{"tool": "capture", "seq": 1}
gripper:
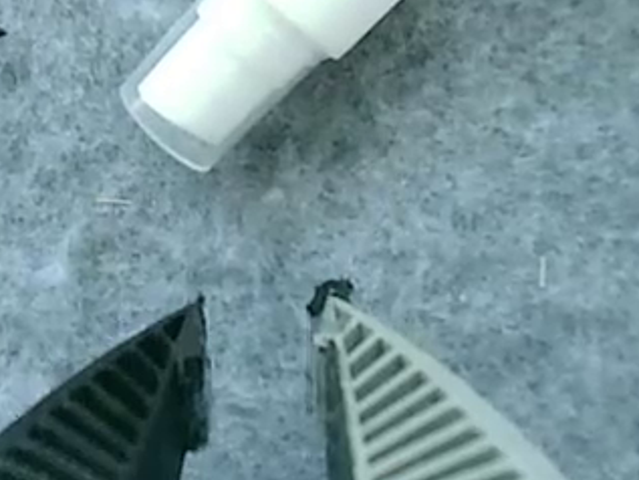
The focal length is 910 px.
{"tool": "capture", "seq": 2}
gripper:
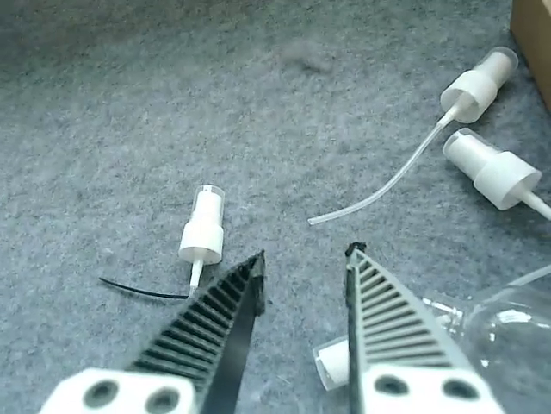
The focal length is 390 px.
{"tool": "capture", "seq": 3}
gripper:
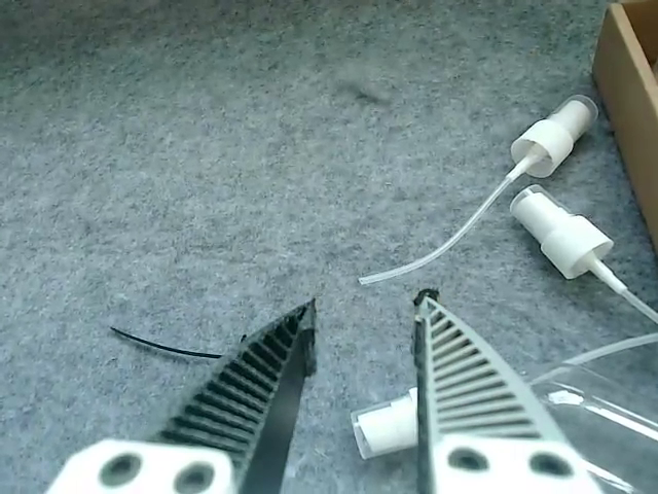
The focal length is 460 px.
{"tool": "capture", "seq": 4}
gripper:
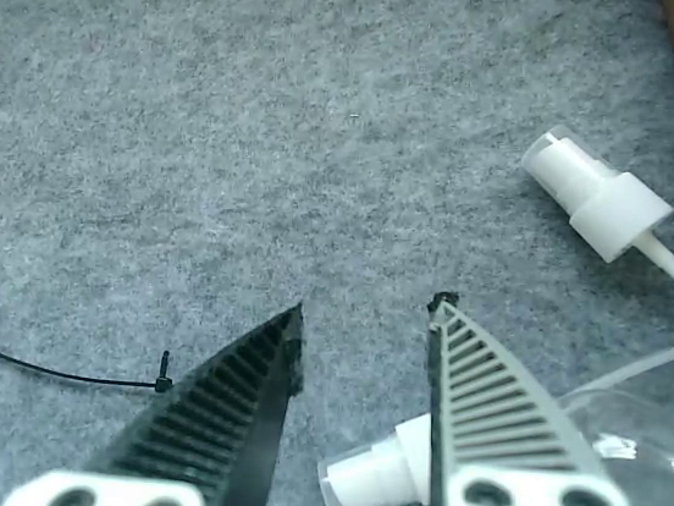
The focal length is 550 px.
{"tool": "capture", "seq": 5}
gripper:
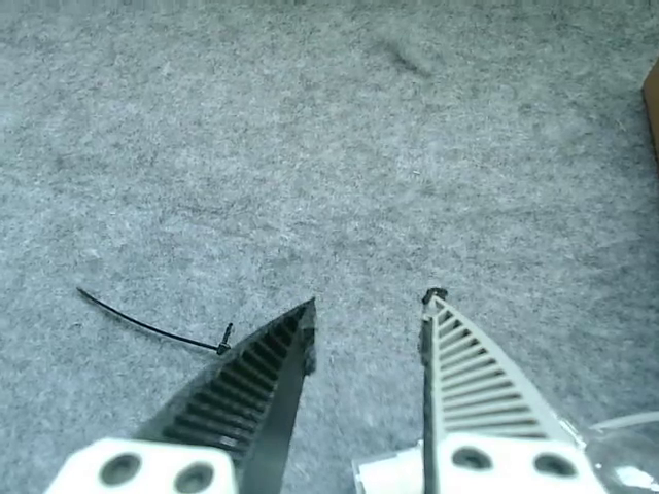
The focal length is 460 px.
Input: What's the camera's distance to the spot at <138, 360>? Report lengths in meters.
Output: 0.193
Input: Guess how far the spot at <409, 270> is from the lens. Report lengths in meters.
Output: 0.197
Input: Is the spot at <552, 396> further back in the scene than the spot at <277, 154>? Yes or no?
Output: no
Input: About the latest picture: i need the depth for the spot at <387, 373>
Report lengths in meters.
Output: 0.182
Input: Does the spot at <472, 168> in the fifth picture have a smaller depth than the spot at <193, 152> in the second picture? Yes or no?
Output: yes
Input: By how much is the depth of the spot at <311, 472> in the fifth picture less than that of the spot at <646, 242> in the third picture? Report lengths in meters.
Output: 0.033
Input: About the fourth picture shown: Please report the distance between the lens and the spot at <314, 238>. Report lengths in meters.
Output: 0.192
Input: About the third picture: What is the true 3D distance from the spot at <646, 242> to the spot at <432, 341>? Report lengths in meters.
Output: 0.148
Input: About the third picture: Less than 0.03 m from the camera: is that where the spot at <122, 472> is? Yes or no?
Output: no
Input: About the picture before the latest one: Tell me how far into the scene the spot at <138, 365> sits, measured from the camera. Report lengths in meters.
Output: 0.191
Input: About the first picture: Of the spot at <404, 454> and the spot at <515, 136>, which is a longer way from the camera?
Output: spot at <515, 136>
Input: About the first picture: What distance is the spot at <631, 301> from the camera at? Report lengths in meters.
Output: 0.125
